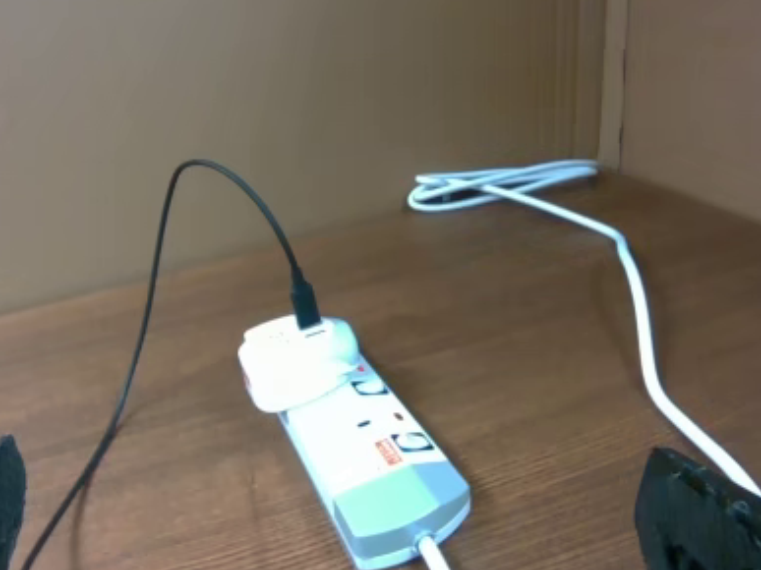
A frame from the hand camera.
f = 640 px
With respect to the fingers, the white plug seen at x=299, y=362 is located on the left.
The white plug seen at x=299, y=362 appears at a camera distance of 14 in.
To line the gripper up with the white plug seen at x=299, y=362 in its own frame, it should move 1 in to the left and 6 in down.
